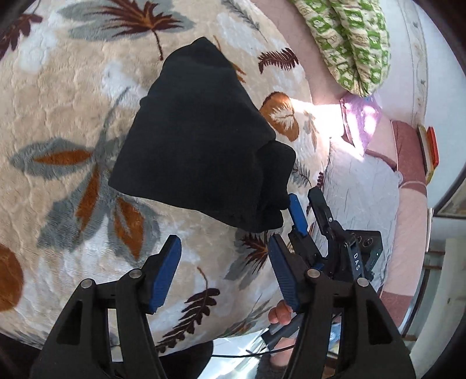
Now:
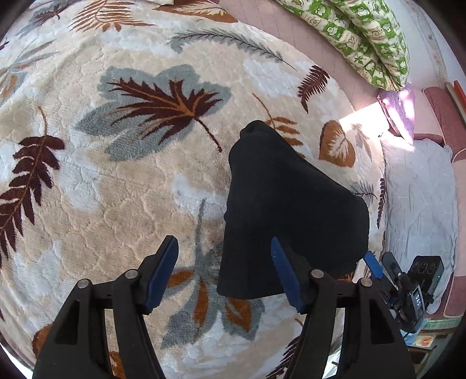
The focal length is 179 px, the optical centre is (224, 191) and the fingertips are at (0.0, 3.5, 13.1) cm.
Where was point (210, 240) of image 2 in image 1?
[118, 127]
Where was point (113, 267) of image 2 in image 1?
[23, 128]
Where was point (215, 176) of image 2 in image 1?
[147, 75]
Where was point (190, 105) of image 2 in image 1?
[154, 20]
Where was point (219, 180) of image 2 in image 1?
[149, 79]
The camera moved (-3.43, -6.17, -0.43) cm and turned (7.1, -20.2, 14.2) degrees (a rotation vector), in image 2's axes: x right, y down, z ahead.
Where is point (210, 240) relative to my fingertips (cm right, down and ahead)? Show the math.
Match in image 1: (118, 127)
Lens distortion: too large to triangulate
Estimated depth ≈ 15.4 cm
Right of the camera ≈ -1.2 cm
Down from the camera ≈ 4.4 cm
From the fingertips = (right, down, depth) − fingertips = (-1.2, 4.4, 15.4) − (0.0, 3.5, 13.1) = (-1.2, 0.9, 2.3) cm
Would the fingertips close on that exact spot? no
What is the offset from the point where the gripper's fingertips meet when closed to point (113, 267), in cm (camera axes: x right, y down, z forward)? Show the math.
Match in image 1: (23, 128)
Lens distortion: too large to triangulate
Estimated depth ≈ 11.2 cm
Right of the camera ≈ -8.7 cm
Down from the camera ≈ 6.0 cm
From the fingertips = (right, down, depth) − fingertips = (-8.7, 6.0, 11.2) − (0.0, 3.5, 13.1) = (-8.7, 2.5, -1.9) cm
Would the fingertips close on that exact spot? no
